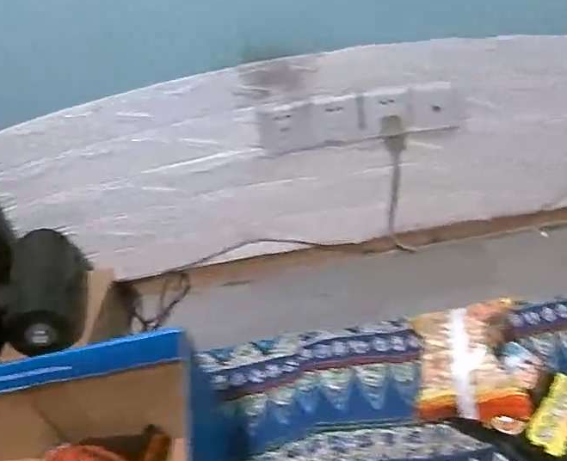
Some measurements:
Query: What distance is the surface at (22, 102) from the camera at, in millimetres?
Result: 786 millimetres
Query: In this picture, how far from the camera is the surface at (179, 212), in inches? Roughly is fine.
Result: 37 inches
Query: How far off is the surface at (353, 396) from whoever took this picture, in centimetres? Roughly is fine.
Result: 36 centimetres
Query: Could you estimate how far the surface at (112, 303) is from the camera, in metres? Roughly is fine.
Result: 0.94 metres
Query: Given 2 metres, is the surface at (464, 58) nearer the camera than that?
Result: yes
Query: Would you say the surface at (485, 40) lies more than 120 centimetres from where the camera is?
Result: no
